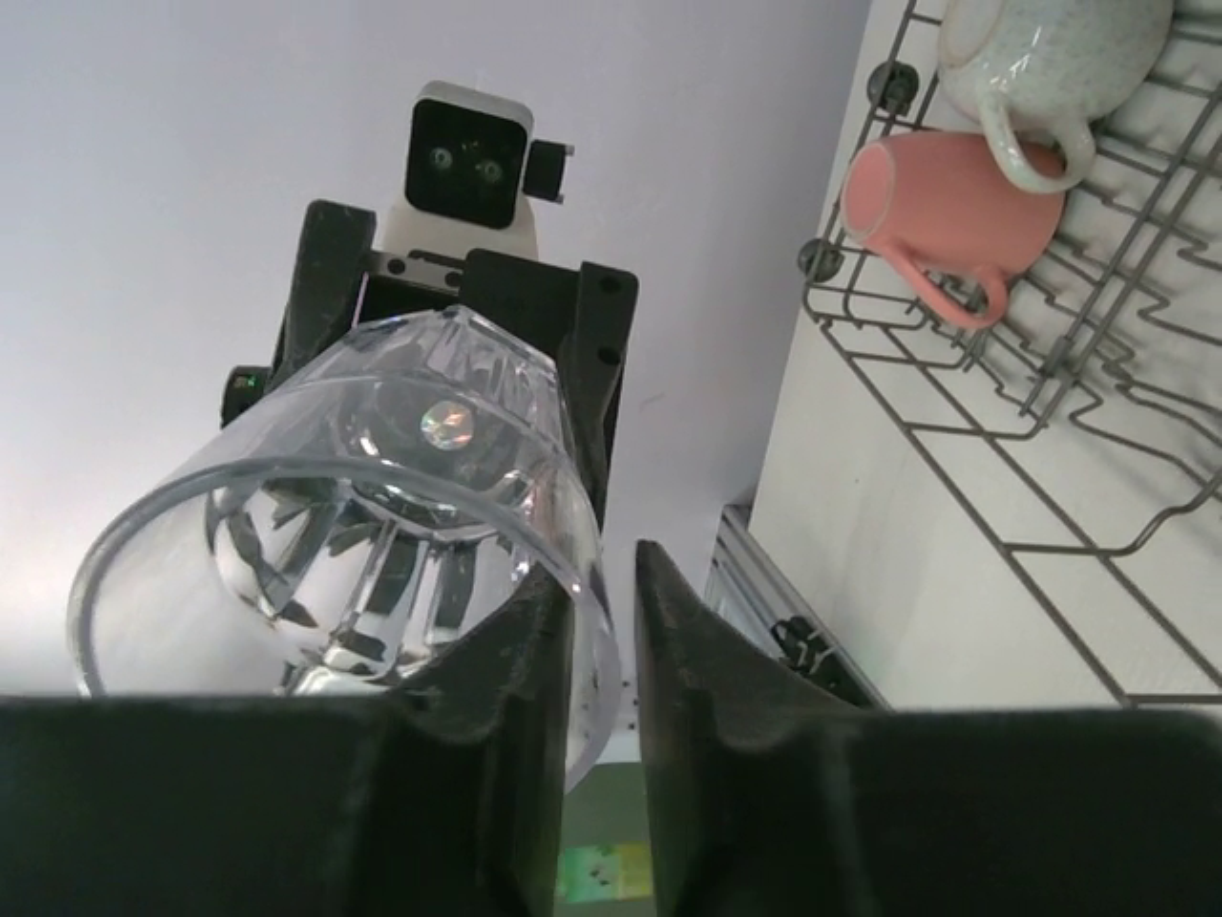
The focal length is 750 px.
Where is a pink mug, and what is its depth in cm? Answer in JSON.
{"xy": [927, 199], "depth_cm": 41.7}
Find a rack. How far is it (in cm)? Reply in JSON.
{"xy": [1089, 396], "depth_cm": 40.7}
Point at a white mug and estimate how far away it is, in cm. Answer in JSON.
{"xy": [1024, 65], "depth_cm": 36.3}
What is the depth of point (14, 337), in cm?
68.0
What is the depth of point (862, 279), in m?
0.633
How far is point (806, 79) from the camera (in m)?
0.725
